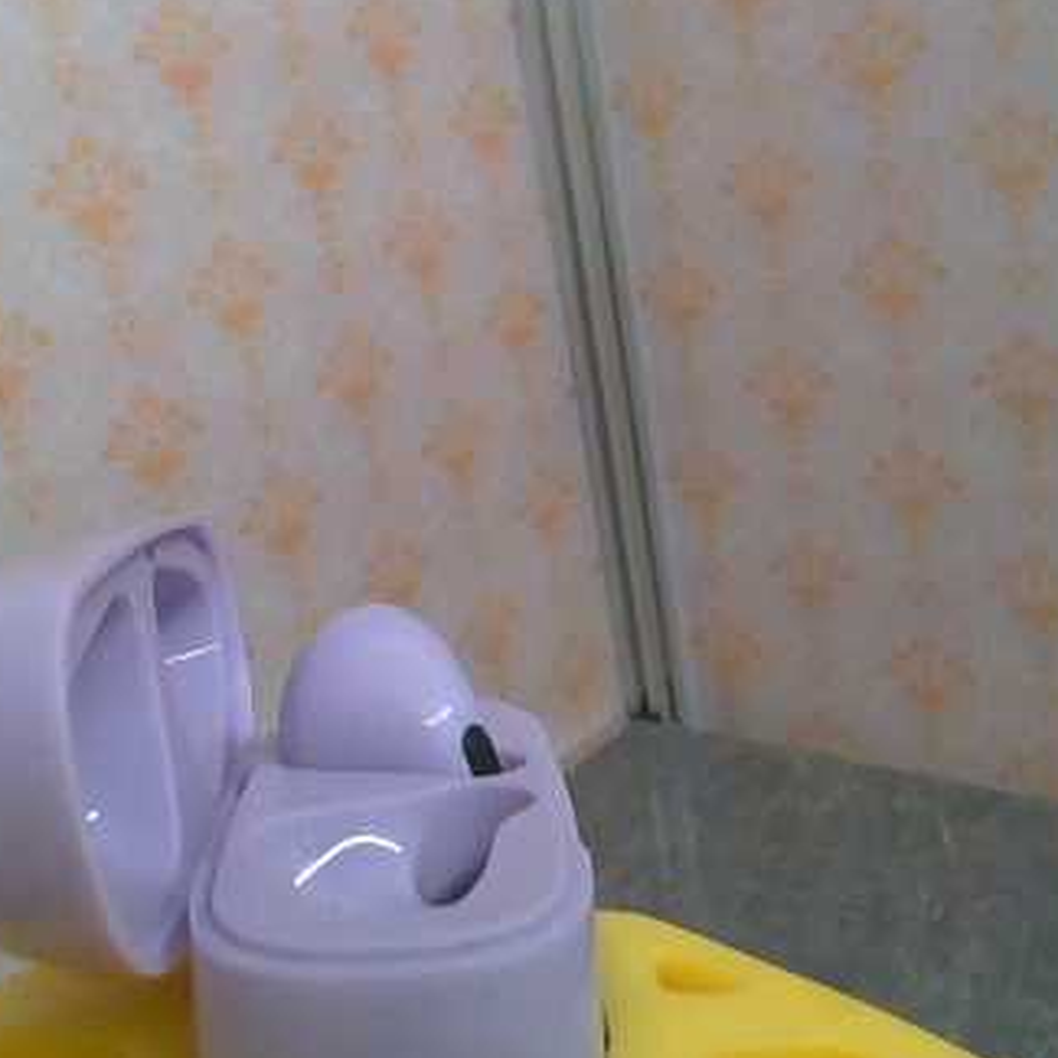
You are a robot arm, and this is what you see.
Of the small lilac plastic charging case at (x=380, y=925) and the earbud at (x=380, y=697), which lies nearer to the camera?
I'd say the small lilac plastic charging case.

